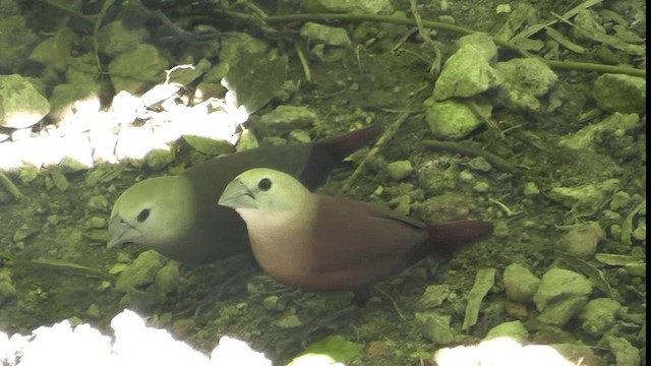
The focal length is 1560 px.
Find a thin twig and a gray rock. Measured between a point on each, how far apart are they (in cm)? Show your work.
Thin twig: pixel (472, 154), depth ~ 60.2 cm
Gray rock: pixel (601, 131), depth ~ 60.7 cm
Gap across the image ~ 5.1 cm
Depth gap = 60.7 - 60.2 = 0.5 cm
Straight-line distance = sqrt(gap across the image**2 + depth gap**2) = sqrt(5.1**2 + 0.5**2) = 5.1 cm
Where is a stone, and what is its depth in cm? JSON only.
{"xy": [465, 74], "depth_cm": 61.4}
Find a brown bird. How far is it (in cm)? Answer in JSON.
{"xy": [198, 190], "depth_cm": 57.4}
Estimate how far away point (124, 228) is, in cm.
57.1
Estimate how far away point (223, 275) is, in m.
0.578
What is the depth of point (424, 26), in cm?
64.3
